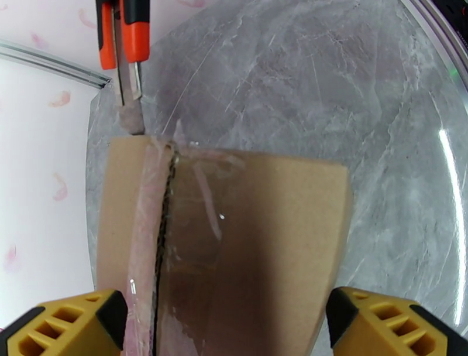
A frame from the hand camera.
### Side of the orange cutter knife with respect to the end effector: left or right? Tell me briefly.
Left, no doubt.

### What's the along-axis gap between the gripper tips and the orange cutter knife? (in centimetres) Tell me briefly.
Something like 5.1 cm.

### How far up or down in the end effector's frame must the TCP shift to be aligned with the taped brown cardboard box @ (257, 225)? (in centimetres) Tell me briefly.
Go 3.0 cm up.

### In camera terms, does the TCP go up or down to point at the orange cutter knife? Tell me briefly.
It's up.

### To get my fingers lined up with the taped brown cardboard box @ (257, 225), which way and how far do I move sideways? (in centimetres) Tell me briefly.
That's 0.8 cm to the right.

